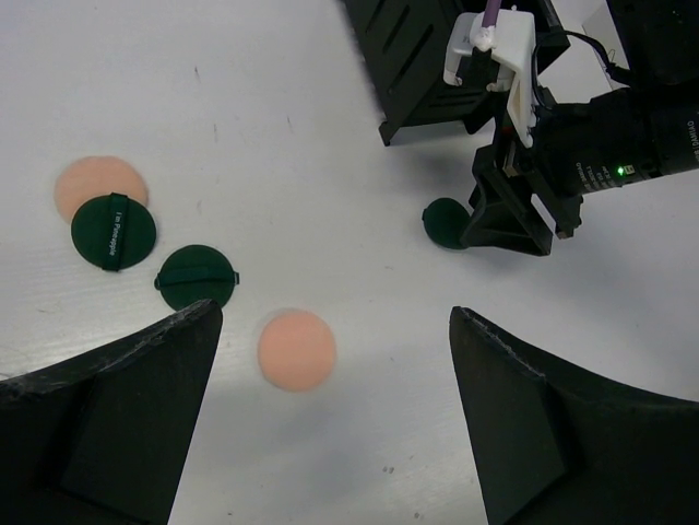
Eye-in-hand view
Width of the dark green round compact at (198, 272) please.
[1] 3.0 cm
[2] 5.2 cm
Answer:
[2]
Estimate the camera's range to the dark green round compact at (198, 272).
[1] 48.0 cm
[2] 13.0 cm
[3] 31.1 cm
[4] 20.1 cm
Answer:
[3]
